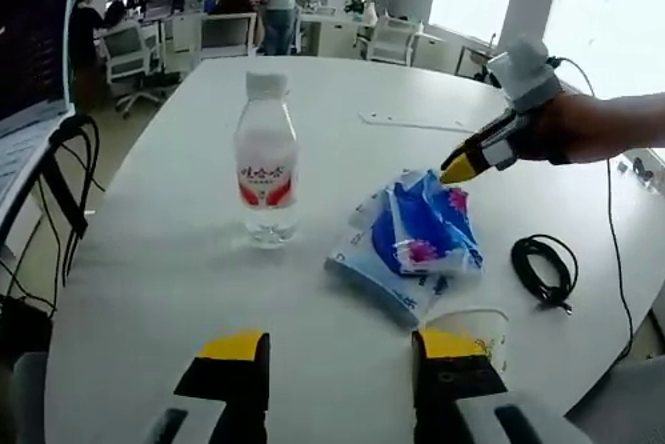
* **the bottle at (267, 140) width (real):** 4.8 centimetres
